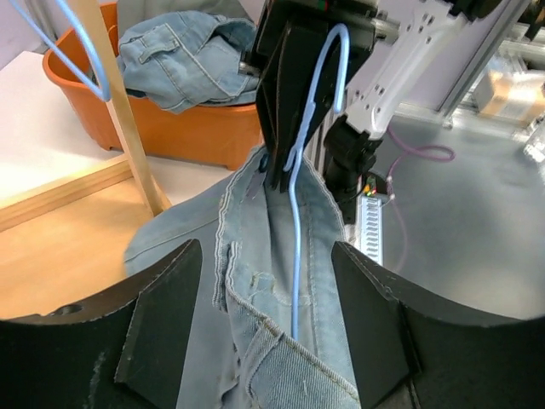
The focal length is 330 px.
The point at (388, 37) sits 200 millimetres from the camera.
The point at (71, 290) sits 480 millimetres from the camera.
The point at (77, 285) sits 485 millimetres from the camera.
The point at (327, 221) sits 350 millimetres from the camera.
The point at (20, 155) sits 613 millimetres from the camera.
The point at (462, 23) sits 421 millimetres from the camera.
